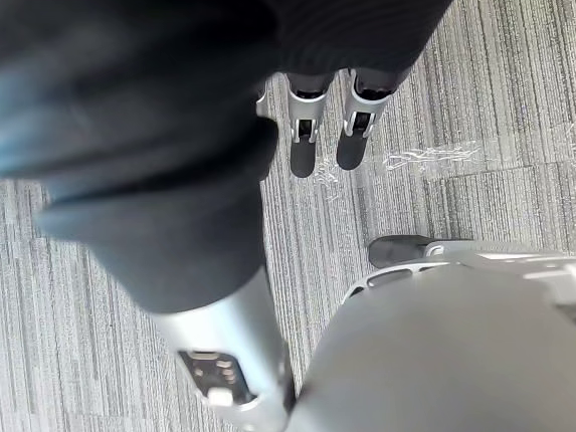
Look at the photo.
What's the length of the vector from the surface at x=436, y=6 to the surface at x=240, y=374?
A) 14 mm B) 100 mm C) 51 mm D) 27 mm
B)
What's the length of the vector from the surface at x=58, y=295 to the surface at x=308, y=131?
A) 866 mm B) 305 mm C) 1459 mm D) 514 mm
A)
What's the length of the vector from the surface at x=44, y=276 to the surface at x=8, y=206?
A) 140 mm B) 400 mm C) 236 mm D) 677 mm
C)
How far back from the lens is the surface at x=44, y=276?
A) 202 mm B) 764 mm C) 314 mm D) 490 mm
B)
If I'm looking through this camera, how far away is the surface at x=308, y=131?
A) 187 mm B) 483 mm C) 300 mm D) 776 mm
A)
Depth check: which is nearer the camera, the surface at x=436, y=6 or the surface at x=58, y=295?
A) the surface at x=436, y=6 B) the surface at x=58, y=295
A)
